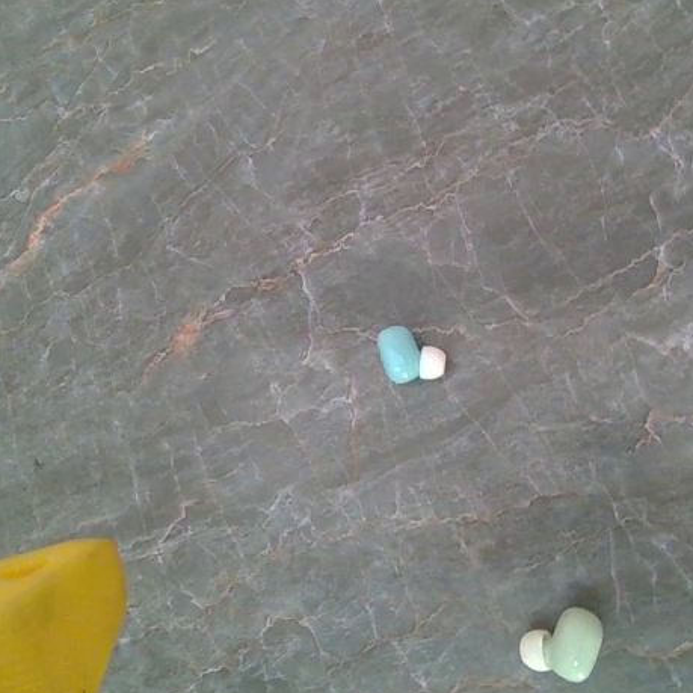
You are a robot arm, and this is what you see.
Operator: Picture a shutter sliding down over the image from the top. Which gets covered first: the teal bud near x=408, y=354 or the pale green bud near x=566, y=648?
Robot: The teal bud.
Operator: In the camera image, which way should you not move to go from the teal bud near x=408, y=354 toward the pale green bud near x=566, y=648, left or right?
Robot: Left.
Operator: If you traced a finger across the picture starting from its right side, would it hit the pale green bud near x=566, y=648 after the teal bud near x=408, y=354?
Robot: No.
